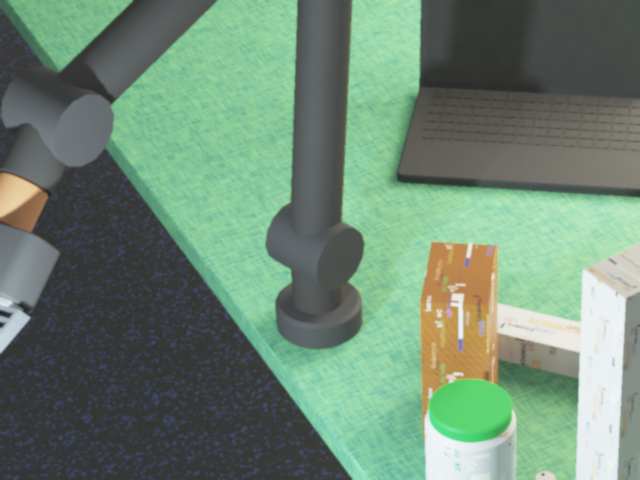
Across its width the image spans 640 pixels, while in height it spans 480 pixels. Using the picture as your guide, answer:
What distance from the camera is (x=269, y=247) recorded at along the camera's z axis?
2.172m

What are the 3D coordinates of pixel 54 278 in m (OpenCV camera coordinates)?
(-0.447, 0.065, 3.470)

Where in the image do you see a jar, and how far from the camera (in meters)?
(470,432), 1.911 meters

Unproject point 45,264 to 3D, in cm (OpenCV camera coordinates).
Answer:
(-24.5, 2.2, 184.2)

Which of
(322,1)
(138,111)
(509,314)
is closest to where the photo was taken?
(322,1)

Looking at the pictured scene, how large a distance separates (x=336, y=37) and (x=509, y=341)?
377 mm

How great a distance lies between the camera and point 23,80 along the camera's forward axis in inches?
74.61

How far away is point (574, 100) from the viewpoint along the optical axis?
2.554 meters

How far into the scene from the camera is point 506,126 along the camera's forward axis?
251.5cm

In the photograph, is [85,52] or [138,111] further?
[138,111]

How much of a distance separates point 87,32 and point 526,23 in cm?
61.3

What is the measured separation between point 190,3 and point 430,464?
49.0cm

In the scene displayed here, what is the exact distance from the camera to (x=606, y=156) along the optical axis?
8.043ft

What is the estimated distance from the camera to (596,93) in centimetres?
256.0

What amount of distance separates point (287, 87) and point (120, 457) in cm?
74.1

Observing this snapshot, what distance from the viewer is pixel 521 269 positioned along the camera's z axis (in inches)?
90.49

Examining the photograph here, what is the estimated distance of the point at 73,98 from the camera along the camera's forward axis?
6.106ft

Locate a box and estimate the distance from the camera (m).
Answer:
[458, 316], 1.973 m

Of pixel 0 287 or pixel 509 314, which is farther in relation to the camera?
pixel 509 314
